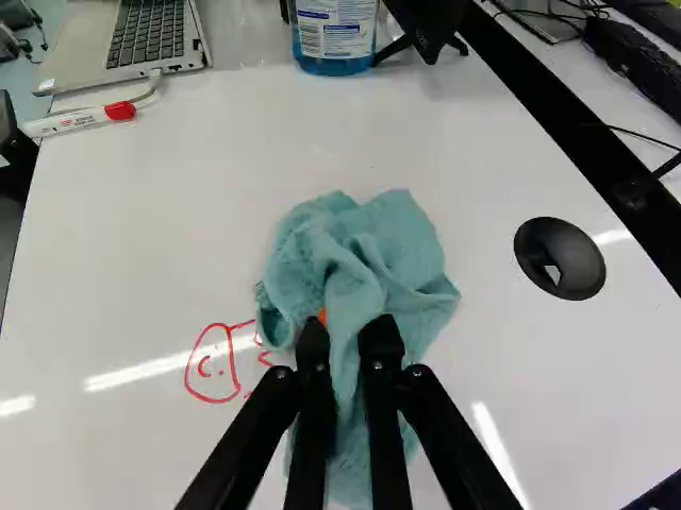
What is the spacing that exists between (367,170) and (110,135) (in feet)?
0.973

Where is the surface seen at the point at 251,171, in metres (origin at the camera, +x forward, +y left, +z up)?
(0.272, 0.106, 0.100)

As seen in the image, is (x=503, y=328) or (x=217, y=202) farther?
(x=217, y=202)

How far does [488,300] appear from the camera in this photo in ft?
0.740

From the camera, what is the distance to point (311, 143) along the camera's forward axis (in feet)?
0.964

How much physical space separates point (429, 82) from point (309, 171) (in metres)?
0.229

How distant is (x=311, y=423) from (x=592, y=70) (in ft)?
1.954

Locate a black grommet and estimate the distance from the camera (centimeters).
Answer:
(560, 259), 24.4 centimeters

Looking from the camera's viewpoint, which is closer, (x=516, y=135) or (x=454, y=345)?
(x=454, y=345)

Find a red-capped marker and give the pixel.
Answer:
(85, 117)

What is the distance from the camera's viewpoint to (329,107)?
12.61 inches

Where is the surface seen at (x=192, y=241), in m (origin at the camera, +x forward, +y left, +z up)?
(0.235, 0.146, 0.022)

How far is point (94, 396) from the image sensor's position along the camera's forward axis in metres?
0.179

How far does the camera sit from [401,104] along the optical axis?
0.329m

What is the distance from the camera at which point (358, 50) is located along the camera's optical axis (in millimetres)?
321

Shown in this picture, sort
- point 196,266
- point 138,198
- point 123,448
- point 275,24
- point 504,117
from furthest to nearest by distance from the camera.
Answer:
point 275,24 > point 504,117 > point 138,198 > point 196,266 > point 123,448

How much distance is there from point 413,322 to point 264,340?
0.367 feet

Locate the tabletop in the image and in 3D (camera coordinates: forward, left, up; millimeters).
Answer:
[138,244], at (230, 193, 19)

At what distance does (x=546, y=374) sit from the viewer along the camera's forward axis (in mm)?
201

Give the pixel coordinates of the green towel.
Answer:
(367, 250)

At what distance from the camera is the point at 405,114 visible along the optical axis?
12.67 inches

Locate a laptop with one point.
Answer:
[128,44]
